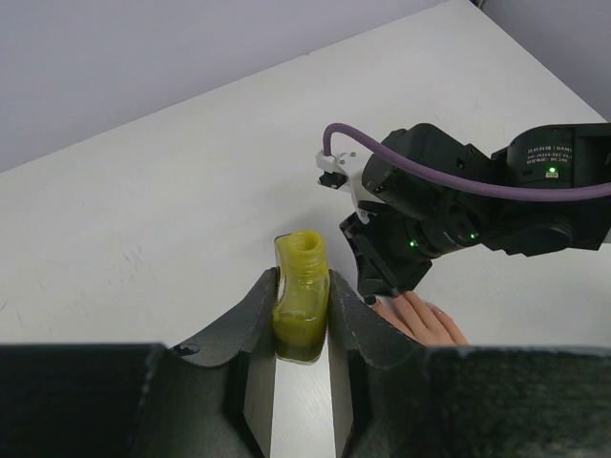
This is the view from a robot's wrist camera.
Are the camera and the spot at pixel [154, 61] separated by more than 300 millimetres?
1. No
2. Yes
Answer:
2.
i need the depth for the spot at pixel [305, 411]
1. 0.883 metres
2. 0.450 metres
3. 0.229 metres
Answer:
2.
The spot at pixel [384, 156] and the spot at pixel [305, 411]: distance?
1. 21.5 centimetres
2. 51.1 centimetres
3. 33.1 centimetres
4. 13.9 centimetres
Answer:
3.
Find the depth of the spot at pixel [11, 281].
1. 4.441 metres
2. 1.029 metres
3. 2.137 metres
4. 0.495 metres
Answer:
4.
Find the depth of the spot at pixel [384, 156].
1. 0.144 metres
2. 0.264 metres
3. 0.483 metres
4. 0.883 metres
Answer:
2.
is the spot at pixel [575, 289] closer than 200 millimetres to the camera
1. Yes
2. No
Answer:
2.
